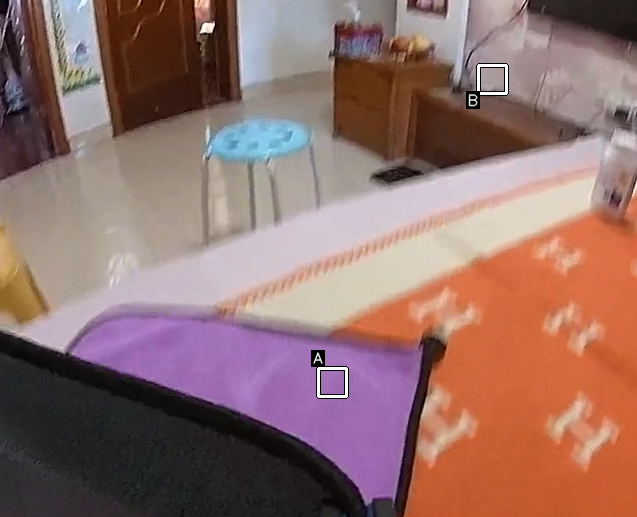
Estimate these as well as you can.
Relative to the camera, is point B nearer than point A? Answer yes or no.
no
